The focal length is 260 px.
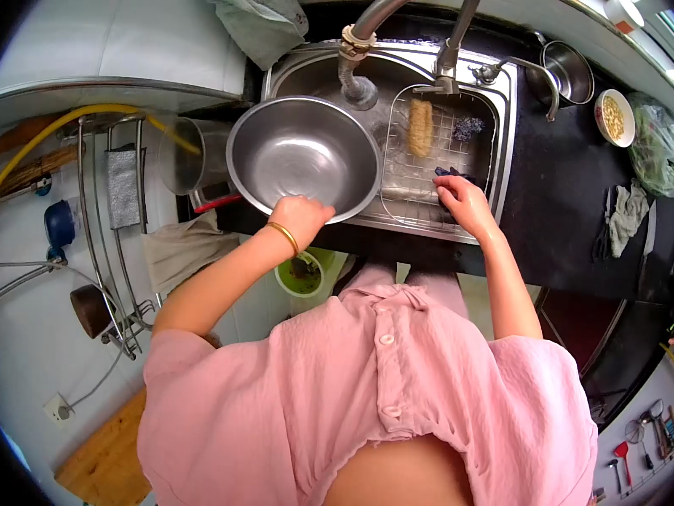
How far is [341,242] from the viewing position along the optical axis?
2.537 ft

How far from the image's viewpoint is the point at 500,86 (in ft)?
1.210

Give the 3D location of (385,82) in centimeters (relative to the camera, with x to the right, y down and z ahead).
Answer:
(13.1, -47.8, 60.2)

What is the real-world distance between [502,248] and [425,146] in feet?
1.058

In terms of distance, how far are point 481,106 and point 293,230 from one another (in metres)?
0.538

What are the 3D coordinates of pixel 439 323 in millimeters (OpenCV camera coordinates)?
(116, 82, 273)

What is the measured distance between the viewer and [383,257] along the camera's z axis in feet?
2.438

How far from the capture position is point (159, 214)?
23.48 inches

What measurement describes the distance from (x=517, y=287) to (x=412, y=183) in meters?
0.435

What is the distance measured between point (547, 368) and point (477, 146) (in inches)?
22.01

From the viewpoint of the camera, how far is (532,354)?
0.197 meters

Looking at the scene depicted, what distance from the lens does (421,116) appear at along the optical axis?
0.498 meters

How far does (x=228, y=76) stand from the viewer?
0.427 meters

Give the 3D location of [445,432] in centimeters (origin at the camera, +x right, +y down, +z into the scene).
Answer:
(7.4, 12.9, 14.0)

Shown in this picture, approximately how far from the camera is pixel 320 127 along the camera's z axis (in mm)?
512

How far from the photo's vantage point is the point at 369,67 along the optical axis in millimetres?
590
